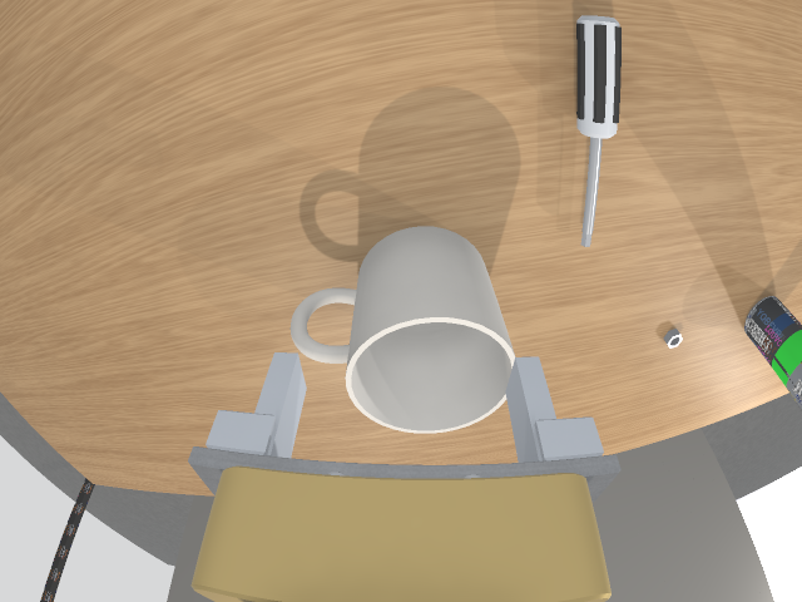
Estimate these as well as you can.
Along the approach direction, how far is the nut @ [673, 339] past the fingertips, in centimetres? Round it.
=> 14
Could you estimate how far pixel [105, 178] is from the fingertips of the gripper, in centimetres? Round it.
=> 26
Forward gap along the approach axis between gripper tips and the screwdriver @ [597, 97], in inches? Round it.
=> 5
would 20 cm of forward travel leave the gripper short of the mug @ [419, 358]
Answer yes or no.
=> no
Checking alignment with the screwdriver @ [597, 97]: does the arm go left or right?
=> right
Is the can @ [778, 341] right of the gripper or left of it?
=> right
